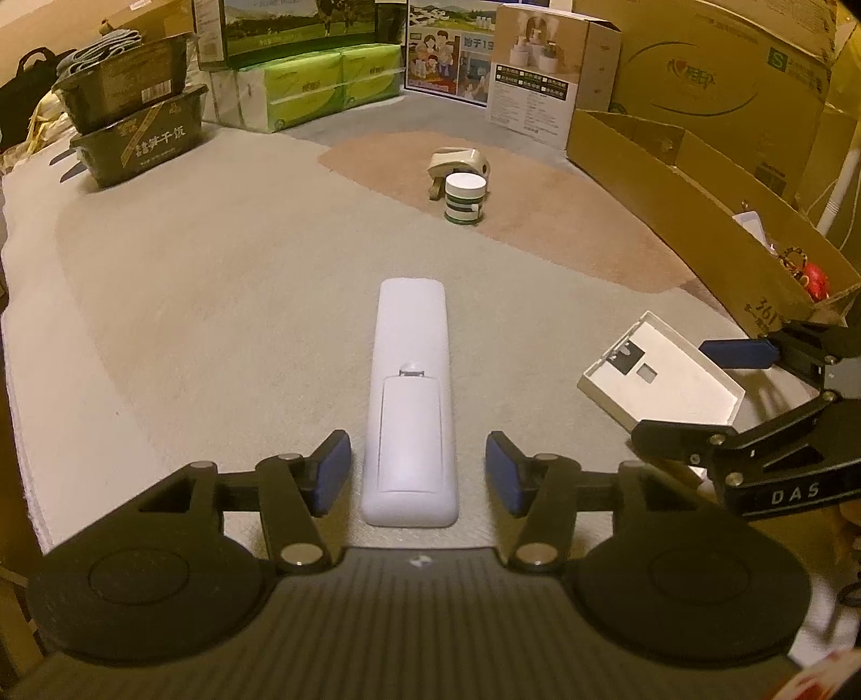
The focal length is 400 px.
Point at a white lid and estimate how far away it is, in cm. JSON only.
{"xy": [467, 186], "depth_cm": 28.5}
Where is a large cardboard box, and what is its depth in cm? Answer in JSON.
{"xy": [686, 190], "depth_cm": 26.9}
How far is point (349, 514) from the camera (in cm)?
15.3
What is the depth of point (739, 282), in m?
0.239
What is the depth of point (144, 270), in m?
0.256
